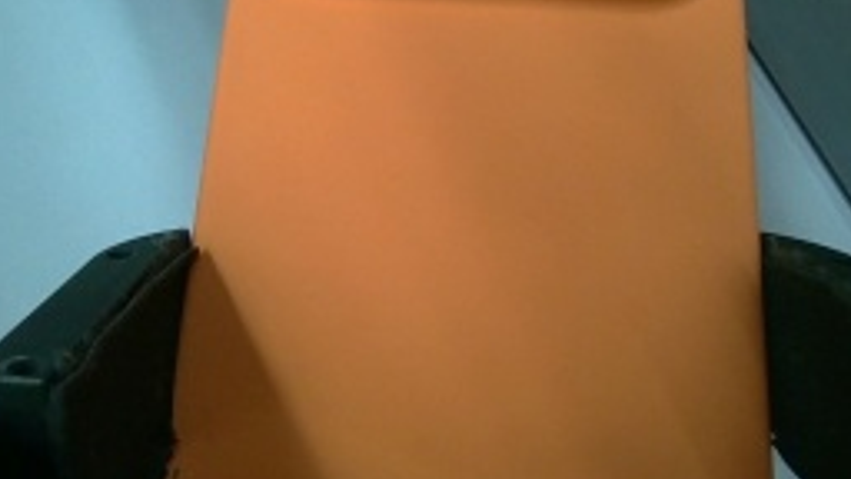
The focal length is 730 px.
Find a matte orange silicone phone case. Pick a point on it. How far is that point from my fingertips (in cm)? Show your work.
Where the fingertips would meet: at (451, 258), depth ~ 11.2 cm
Matte orange silicone phone case: at (470, 390), depth ~ 7.8 cm
Forward = object depth - fingertip depth = 7.8 - 11.2 = -3.4 cm
Right of the fingertips ~ -0.1 cm
Down from the fingertips ~ 1.2 cm
Distance = sqrt(forward**2 + right**2 + down**2) = sqrt((-3.4)**2 + (-0.1)**2 + 1.2**2) = 3.6 cm
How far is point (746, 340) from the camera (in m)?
0.079
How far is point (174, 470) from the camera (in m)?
0.077
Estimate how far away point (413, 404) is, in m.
0.078
